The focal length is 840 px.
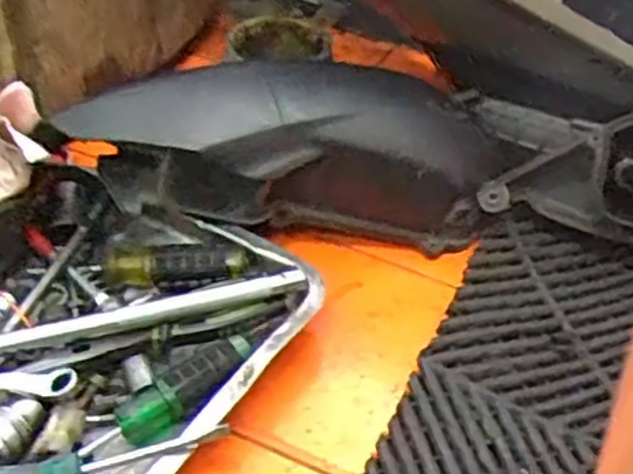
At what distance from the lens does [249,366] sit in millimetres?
543

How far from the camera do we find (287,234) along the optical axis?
66.0 cm

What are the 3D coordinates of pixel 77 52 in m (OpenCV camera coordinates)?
(-0.210, -0.162, 0.754)

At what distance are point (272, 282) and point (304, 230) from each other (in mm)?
86

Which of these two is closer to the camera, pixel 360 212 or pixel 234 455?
pixel 234 455

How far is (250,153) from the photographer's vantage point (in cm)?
61.8

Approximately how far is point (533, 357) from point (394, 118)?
0.216m

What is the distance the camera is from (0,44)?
2.276 ft

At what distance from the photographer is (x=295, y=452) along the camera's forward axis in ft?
1.789

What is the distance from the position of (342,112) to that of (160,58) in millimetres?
273

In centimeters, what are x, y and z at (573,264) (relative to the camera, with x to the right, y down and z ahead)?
(20.9, 2.2, 67.3)

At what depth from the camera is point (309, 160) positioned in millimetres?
633

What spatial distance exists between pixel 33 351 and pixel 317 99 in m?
0.282

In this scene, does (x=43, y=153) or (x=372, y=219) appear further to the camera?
(x=372, y=219)

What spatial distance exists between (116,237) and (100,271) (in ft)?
0.212

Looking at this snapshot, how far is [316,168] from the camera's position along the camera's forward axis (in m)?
0.641

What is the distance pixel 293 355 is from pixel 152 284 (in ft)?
0.382

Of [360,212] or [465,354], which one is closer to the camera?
[465,354]

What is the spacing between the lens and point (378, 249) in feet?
2.213

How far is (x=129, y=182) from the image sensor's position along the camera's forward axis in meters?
0.642

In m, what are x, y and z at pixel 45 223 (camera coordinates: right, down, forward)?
(-0.211, -0.011, 0.672)
